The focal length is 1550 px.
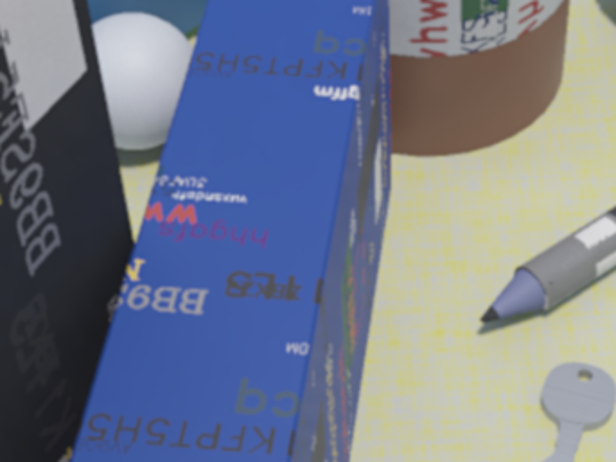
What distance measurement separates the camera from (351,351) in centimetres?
37.3

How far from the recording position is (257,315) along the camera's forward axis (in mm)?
305

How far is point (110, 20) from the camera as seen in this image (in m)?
0.452

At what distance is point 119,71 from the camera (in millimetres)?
442

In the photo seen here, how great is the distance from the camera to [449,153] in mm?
462

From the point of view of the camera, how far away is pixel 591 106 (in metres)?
0.474

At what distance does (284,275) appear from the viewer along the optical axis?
31.1cm

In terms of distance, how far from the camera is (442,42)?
0.429 m

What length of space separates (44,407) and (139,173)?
15.4cm

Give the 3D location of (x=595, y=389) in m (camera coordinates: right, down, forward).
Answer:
(0.074, 0.041, 0.398)

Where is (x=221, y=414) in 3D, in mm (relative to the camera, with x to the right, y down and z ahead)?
(-16, 34, 289)

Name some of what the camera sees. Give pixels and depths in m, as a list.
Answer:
- key [572,419]: 0.392 m
- ball [140,76]: 0.442 m
